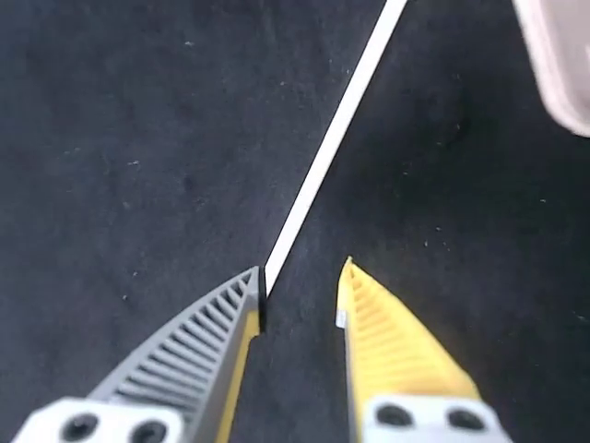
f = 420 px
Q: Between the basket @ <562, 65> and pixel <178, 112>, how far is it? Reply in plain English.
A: Straight line: 12.9 centimetres.
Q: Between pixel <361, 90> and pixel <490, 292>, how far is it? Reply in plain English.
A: Straight line: 8.7 centimetres.
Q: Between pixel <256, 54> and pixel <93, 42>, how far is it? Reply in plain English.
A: Straight line: 6.5 centimetres.
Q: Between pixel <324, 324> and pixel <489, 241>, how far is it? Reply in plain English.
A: Straight line: 6.9 centimetres.
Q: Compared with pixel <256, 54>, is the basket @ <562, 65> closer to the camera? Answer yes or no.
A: yes
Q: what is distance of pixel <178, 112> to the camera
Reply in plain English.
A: Close to 16.1 centimetres.
